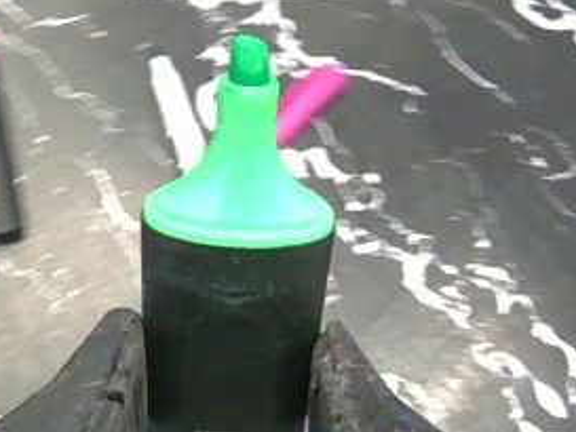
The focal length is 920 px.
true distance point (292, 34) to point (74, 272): 5.1 inches.
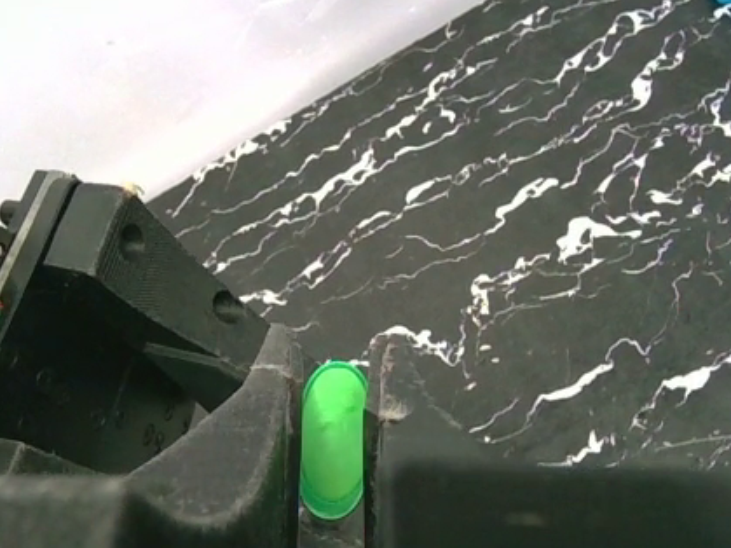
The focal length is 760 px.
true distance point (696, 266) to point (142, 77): 17.6 inches.
